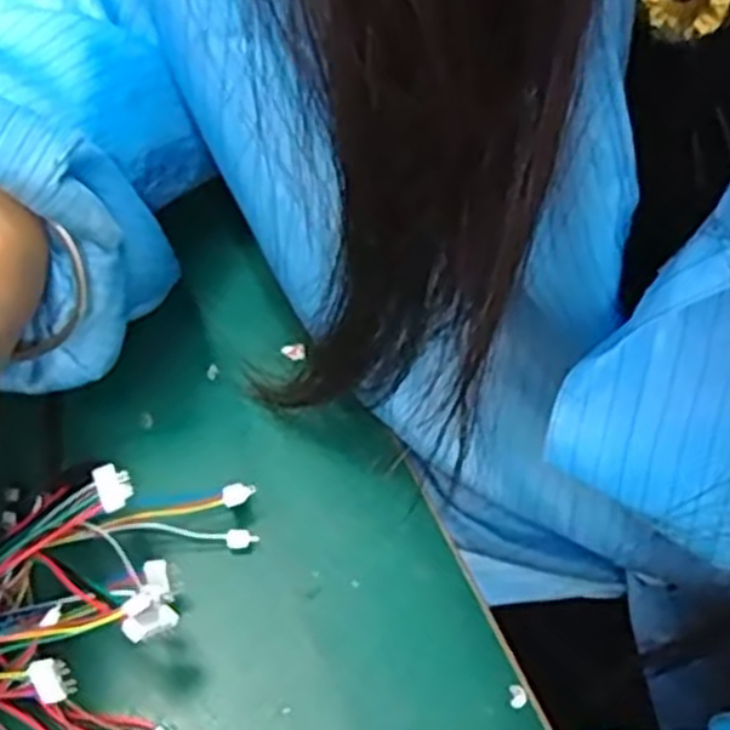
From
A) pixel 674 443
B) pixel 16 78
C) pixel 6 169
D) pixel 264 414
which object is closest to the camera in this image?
pixel 674 443

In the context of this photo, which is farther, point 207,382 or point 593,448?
point 207,382

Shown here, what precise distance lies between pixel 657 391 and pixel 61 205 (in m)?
0.151

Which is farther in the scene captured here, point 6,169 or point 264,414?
point 264,414

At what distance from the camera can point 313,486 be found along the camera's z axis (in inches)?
11.84

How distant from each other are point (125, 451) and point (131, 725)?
0.089 meters

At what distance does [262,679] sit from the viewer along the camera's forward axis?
26.6cm

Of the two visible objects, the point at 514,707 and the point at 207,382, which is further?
the point at 207,382

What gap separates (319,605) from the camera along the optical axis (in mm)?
278

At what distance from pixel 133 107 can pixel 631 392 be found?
0.588 ft

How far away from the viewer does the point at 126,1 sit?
1.052 ft

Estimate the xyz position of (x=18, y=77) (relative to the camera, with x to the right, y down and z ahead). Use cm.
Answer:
(-9.7, -8.0, 27.2)

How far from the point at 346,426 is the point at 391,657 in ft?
0.259

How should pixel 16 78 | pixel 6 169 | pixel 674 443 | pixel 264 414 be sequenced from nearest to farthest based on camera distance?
pixel 674 443 < pixel 6 169 < pixel 16 78 < pixel 264 414

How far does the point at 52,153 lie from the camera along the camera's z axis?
0.245 meters

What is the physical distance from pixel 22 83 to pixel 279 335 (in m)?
0.116

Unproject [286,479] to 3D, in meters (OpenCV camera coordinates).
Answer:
(-0.025, 0.036, 0.301)

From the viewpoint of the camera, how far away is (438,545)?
0.956 feet

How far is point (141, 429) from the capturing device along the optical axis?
314 mm

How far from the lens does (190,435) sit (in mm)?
311

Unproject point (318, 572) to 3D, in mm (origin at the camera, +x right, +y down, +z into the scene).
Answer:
(-14, 61, 283)

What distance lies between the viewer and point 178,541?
28.5 centimetres

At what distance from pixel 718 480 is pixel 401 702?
109 millimetres
